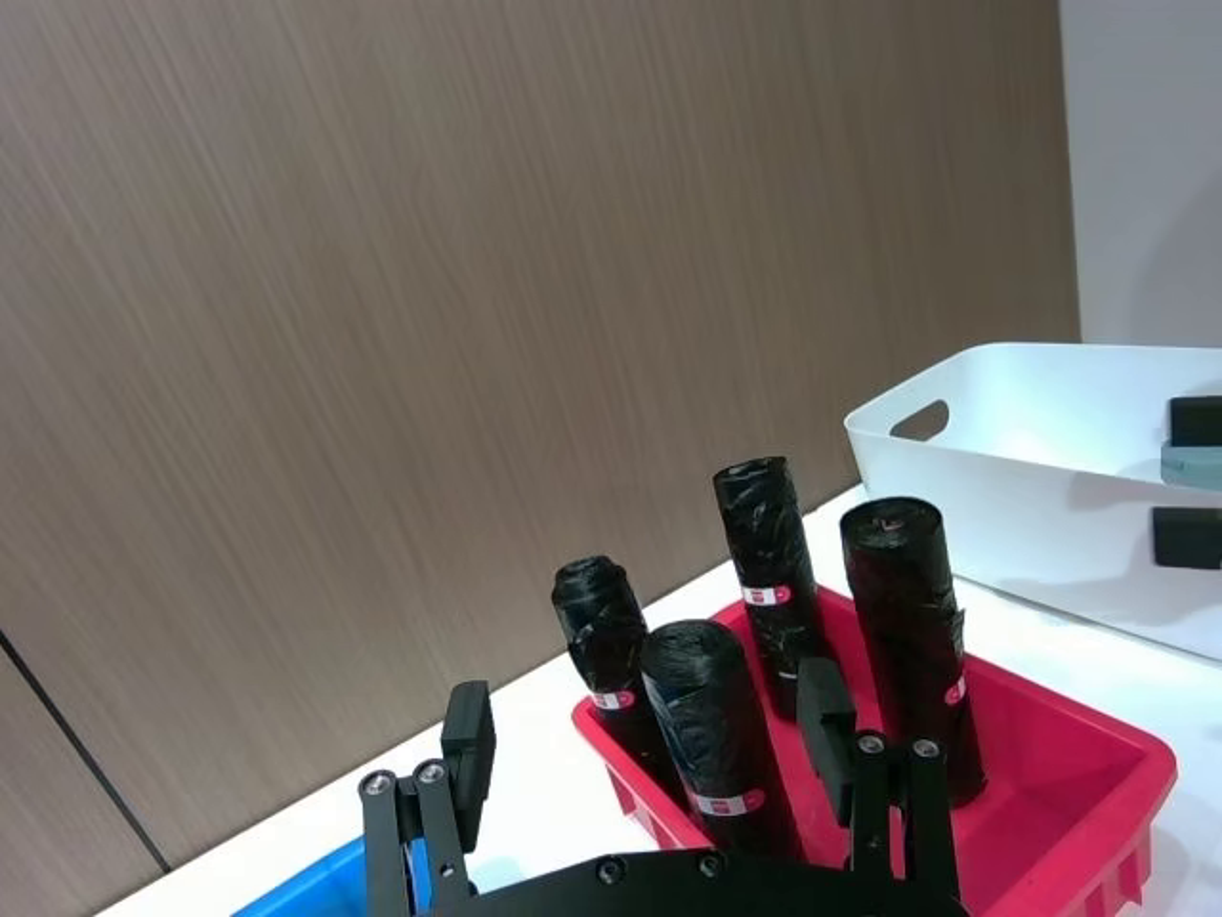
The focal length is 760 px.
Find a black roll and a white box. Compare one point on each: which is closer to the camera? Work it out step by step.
Black roll: pixel (694, 663), depth ≈ 29.6 cm
White box: pixel (1045, 486), depth ≈ 45.1 cm
Compare the depths: 29.6 < 45.1
Closer to the camera: black roll
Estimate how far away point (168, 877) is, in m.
0.511
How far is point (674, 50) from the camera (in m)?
0.574
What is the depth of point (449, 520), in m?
0.563
